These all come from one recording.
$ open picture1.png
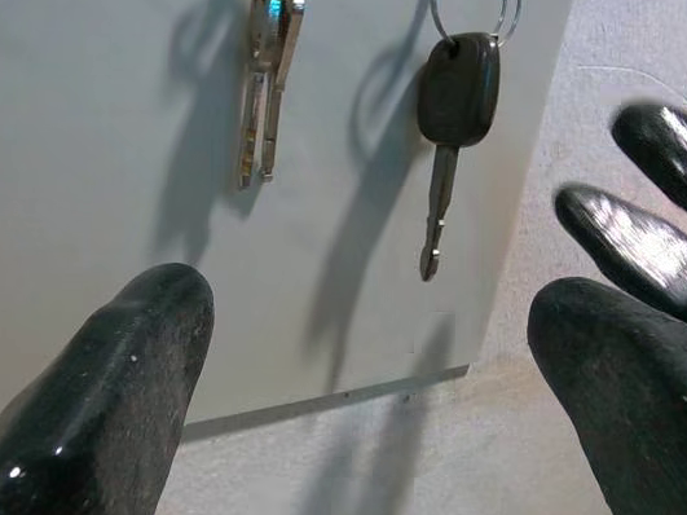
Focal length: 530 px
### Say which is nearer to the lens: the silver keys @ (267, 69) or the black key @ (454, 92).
The silver keys is the nearer one.

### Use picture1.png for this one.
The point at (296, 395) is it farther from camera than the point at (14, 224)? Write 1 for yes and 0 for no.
1

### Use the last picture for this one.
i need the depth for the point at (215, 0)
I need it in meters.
Close to 0.132 m.

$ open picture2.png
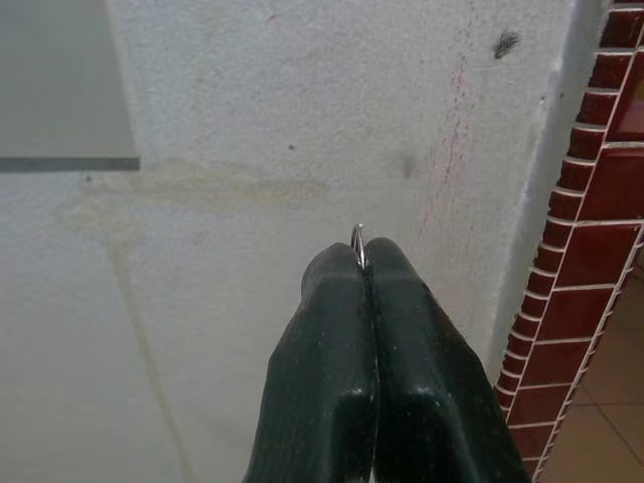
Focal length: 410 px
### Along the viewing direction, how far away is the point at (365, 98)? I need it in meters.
The point at (365, 98) sits about 0.241 m away.

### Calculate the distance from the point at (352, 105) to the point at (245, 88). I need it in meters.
0.064 m or so.

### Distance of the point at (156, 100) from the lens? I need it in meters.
Approximately 0.235 m.

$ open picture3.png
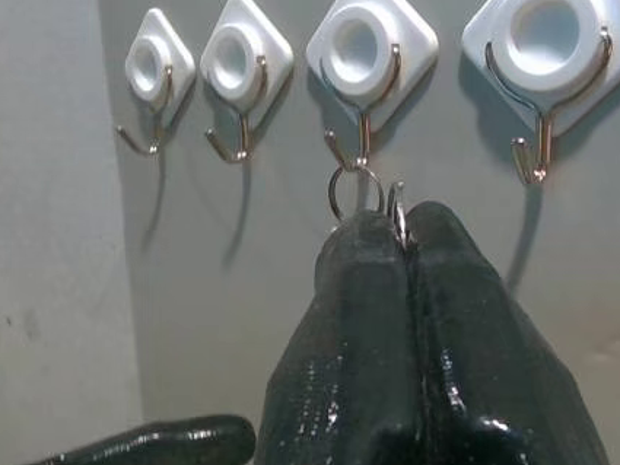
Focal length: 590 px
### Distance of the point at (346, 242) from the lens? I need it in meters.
0.084 m or so.

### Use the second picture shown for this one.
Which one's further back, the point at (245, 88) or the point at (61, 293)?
The point at (61, 293) sits farther back.

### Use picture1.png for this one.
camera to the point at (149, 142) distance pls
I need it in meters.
Roughly 0.136 m.

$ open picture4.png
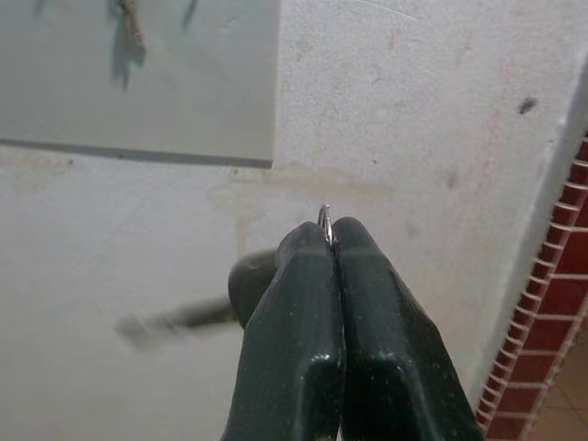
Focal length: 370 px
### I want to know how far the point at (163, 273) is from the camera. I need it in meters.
Estimated at 0.437 m.

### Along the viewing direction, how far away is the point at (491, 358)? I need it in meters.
Its depth is about 0.444 m.

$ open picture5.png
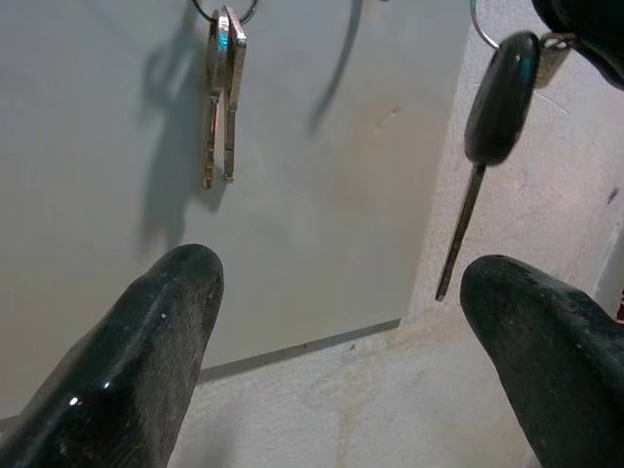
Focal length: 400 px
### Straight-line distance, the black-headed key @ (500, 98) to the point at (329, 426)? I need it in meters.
They're about 0.214 m apart.

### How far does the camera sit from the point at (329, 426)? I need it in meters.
That's 0.243 m.

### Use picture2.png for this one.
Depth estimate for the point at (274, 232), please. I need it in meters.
Around 0.282 m.

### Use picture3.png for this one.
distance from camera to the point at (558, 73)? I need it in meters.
0.129 m or so.

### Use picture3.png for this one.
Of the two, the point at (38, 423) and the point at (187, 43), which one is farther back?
The point at (38, 423) lies farther out.

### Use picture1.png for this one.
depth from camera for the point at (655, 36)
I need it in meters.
Depth: 0.229 m.

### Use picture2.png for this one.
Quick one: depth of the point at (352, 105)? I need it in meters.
Depth: 0.242 m.

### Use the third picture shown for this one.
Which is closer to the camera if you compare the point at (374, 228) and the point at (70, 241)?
The point at (374, 228) is nearer.

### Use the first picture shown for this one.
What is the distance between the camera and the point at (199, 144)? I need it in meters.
The point at (199, 144) sits about 0.143 m away.

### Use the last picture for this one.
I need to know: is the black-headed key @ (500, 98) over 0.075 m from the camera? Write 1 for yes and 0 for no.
1

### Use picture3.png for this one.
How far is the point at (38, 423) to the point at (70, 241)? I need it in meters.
It's about 0.171 m.

